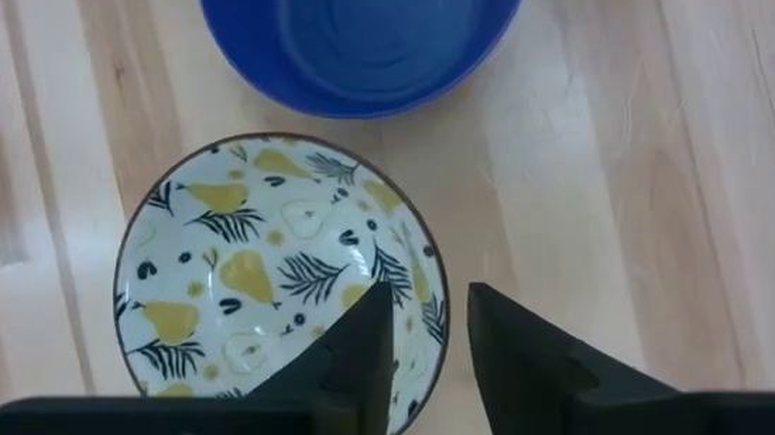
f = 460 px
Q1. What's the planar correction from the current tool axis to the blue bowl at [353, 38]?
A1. left: 2.5 centimetres, then up: 5.9 centimetres

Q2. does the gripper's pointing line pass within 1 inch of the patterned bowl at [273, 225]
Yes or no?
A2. no

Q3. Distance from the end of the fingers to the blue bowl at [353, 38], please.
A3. 13.5 centimetres

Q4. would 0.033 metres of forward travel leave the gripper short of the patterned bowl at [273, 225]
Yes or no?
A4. yes

